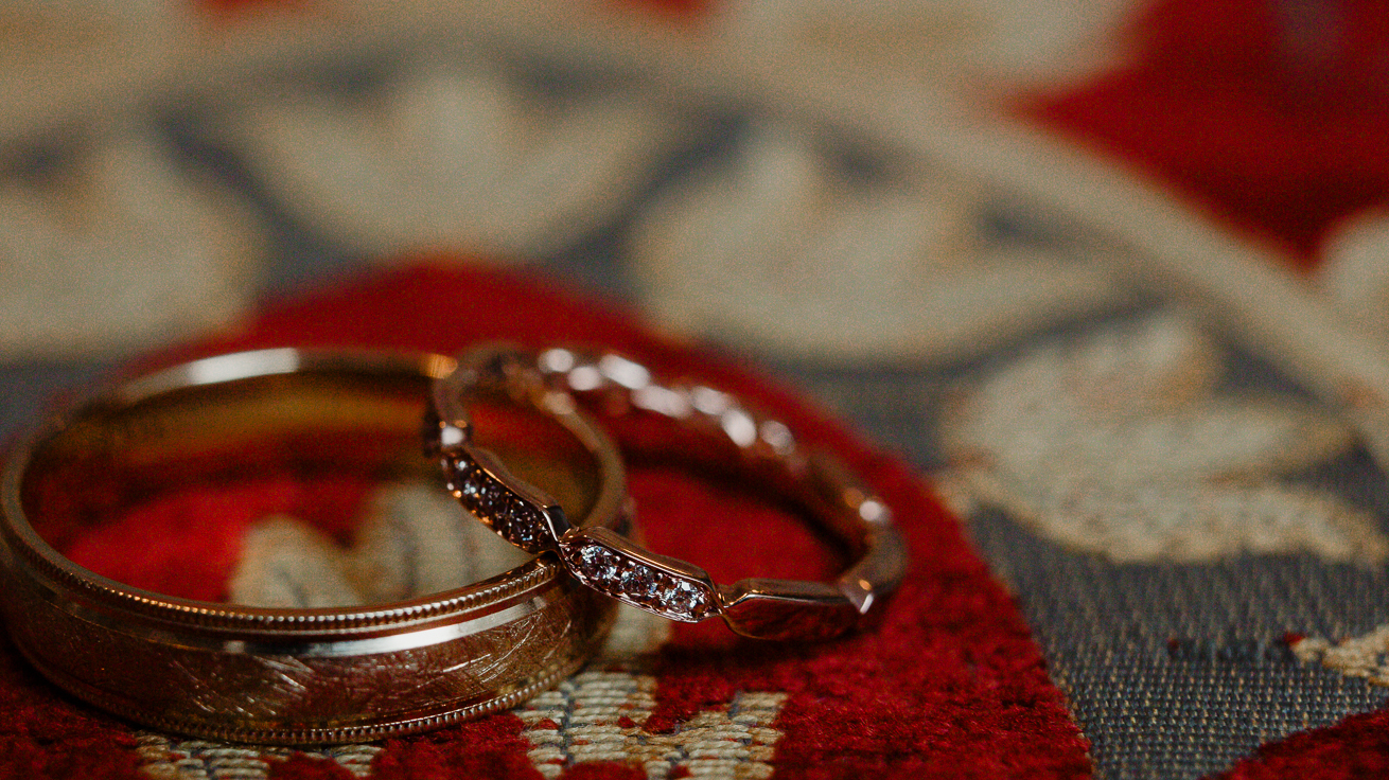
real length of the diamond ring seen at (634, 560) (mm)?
Approx. 18 mm.
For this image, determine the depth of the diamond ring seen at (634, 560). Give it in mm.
Approx. 72 mm.
